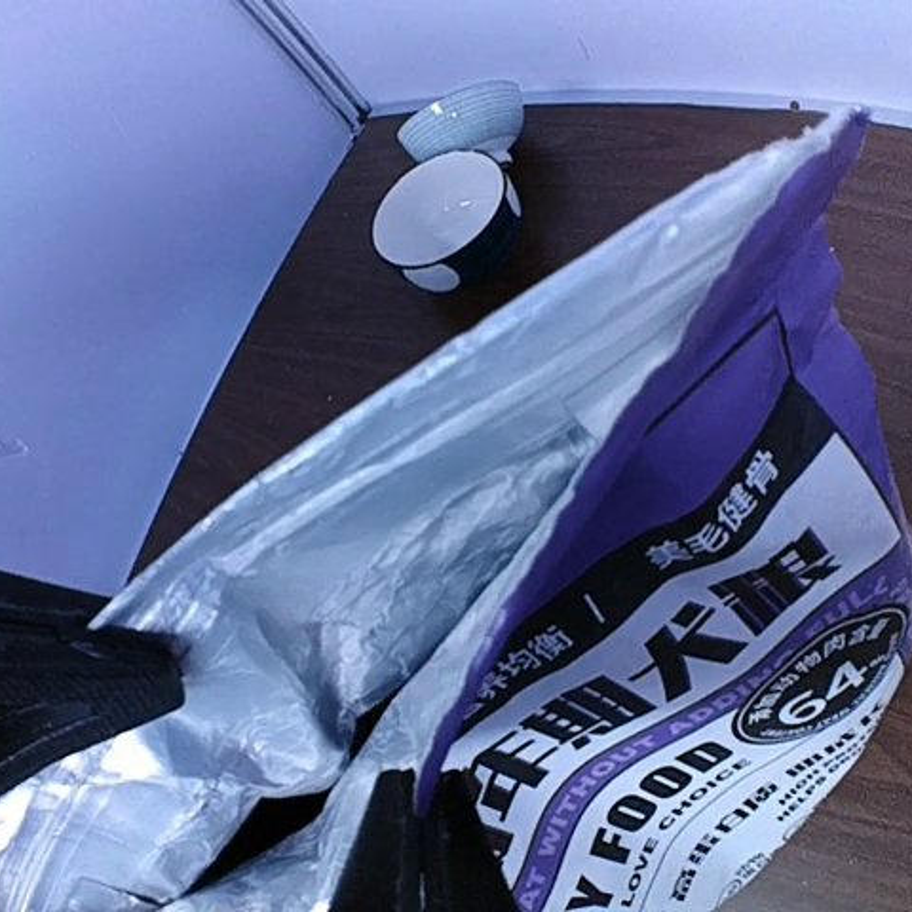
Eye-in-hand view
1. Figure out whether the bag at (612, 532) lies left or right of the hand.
right
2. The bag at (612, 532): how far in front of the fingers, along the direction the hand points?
3.5 cm
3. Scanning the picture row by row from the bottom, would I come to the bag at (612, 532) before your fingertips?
no
